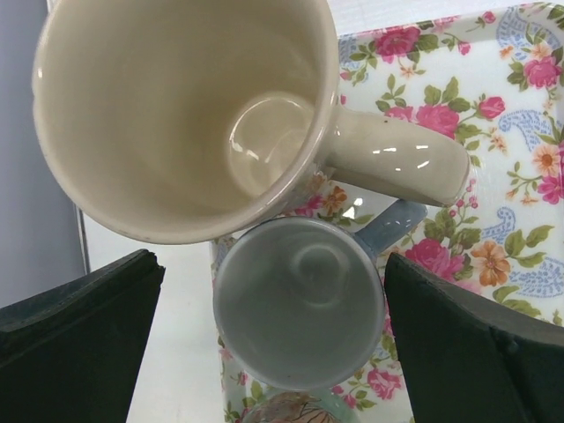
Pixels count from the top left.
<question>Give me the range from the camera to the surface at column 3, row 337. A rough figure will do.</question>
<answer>3 inches</answer>
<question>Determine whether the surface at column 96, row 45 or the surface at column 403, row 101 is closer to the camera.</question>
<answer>the surface at column 96, row 45</answer>
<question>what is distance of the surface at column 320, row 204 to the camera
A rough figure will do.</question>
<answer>9 inches</answer>
